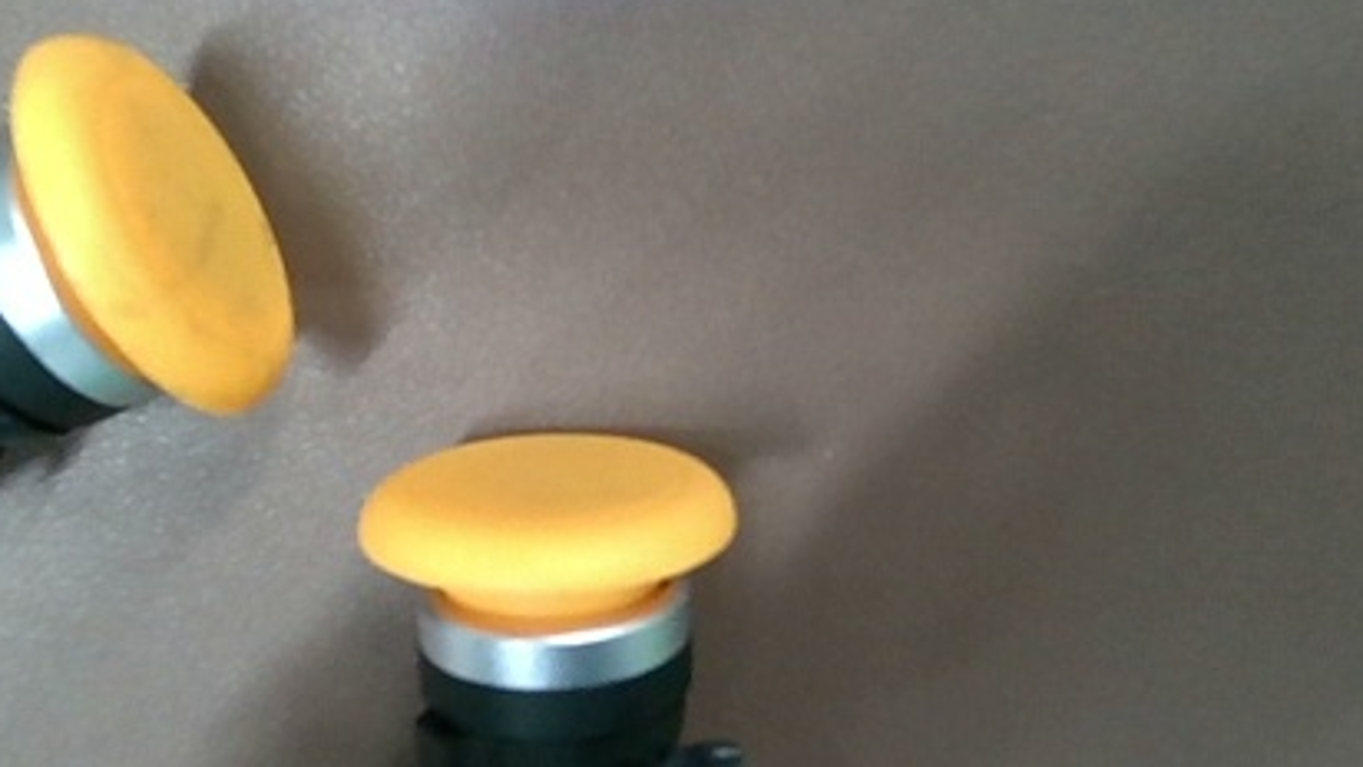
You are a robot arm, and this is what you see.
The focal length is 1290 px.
Input: From the image, estimate how long the yellow button @ [147, 219] really is. Reply in plain English.
Output: Along its longest axis, the yellow button @ [147, 219] measures 3.7 centimetres.
Input: What's the z-distance of the yellow button @ [147, 219] from the camera? Reply in plain English.
Output: In camera coordinates, the yellow button @ [147, 219] has a depth of 11.6 centimetres.
